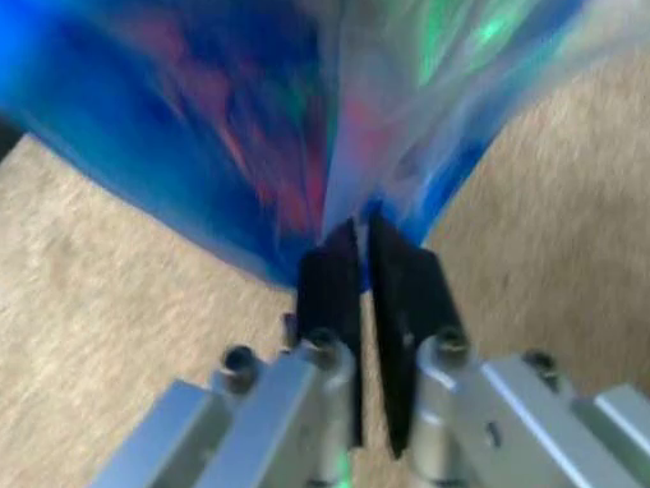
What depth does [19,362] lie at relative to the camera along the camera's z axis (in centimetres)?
41.3

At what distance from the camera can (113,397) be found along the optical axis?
0.389 metres

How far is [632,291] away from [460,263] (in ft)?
0.448

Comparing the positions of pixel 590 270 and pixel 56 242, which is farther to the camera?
pixel 56 242

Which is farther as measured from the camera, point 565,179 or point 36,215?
point 36,215

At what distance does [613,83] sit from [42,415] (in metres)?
0.585

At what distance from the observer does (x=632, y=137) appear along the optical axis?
36.5cm

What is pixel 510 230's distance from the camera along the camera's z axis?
1.178 feet

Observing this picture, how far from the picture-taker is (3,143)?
18.57 inches

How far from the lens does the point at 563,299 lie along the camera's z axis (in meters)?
0.340

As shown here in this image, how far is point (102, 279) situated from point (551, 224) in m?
0.430

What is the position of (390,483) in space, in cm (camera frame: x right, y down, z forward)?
(4.8, 13.1, 30.2)

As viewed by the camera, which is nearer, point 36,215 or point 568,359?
point 568,359

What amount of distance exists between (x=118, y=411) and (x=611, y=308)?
434 millimetres

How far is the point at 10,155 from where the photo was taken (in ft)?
1.577

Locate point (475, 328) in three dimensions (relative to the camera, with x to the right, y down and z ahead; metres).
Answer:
(0.124, 0.052, 0.340)

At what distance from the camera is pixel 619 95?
375 millimetres

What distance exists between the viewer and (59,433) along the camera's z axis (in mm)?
387

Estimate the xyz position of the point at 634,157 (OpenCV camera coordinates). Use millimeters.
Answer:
(272, -57, 361)

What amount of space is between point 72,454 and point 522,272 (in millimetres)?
421

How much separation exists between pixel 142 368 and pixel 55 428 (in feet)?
0.302
